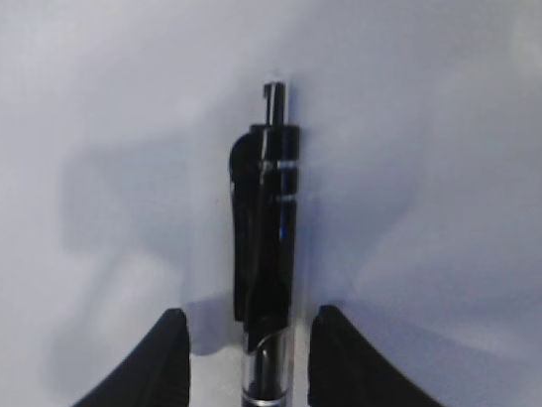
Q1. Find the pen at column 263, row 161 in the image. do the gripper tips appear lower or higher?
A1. Lower.

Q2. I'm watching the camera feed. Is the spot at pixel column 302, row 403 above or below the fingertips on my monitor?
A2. Below.

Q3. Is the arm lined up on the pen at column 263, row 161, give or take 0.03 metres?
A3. No.

